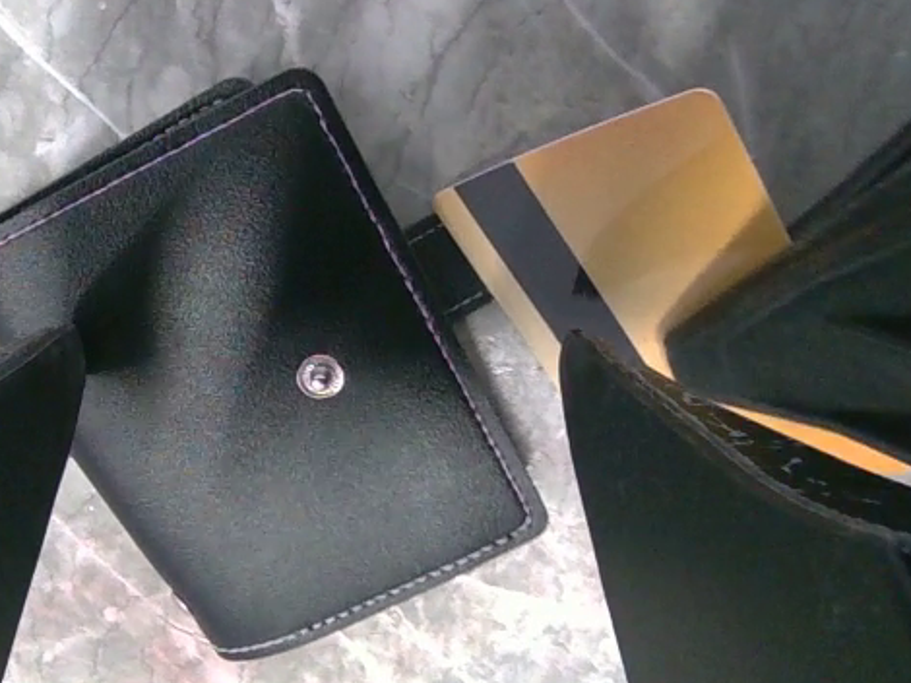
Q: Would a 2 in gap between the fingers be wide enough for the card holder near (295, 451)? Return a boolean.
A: False
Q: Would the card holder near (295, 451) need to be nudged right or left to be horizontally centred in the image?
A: Right.
